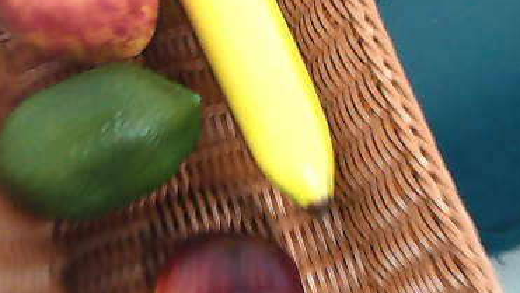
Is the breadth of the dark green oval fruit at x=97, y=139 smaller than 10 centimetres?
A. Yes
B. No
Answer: A
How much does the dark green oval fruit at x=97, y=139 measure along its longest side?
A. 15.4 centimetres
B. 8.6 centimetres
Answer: B
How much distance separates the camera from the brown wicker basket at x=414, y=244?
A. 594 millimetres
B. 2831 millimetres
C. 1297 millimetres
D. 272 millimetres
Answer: D
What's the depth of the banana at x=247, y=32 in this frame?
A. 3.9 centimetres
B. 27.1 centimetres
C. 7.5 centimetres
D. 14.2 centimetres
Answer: B
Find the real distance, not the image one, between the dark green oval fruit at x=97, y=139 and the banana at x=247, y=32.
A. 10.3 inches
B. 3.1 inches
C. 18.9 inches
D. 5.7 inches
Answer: B
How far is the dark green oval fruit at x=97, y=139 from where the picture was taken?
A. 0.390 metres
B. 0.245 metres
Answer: B
